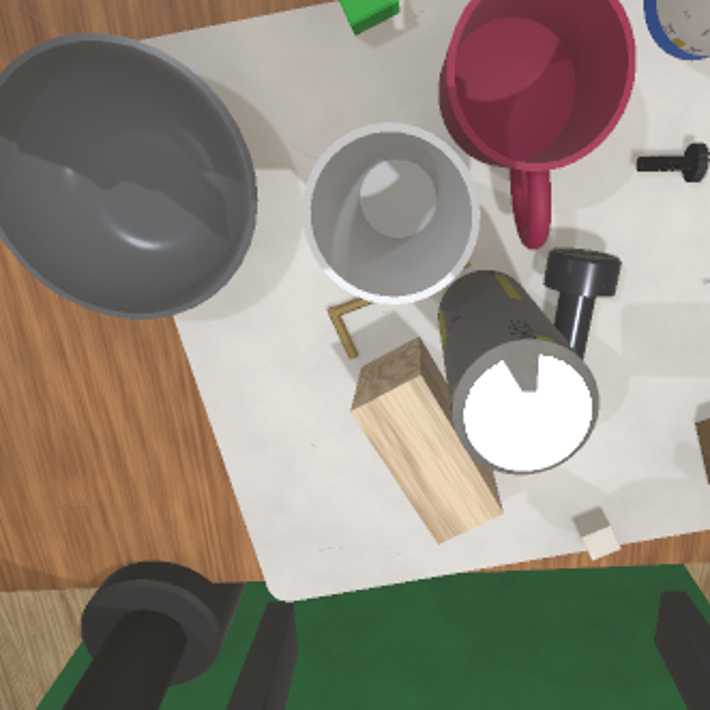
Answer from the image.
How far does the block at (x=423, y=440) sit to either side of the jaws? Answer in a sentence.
Taken left-right from the claw, the block at (x=423, y=440) is located 1.0 cm to the left.
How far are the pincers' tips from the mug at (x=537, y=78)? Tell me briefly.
Distance from the fingertips to the mug at (x=537, y=78): 25.5 cm.
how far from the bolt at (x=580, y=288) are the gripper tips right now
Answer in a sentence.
The distance separating the bolt at (x=580, y=288) from the fingertips is 19.5 cm.
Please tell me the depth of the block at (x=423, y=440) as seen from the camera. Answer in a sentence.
From where the picture was taken, the block at (x=423, y=440) is about 28.2 cm away.
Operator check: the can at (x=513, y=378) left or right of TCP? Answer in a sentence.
With respect to the fingers, the can at (x=513, y=378) is located on the right.
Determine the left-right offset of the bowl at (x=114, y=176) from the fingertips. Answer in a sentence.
The left/right gap between the gripper fingers and the bowl at (x=114, y=176) measures 16.6 cm to the left.
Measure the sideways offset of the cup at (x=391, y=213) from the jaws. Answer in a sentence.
Laterally, the cup at (x=391, y=213) lies away from the gripper tips by 2.5 cm to the left.
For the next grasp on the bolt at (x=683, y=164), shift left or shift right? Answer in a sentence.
Relative to the gripper, the bolt at (x=683, y=164) is on the right.
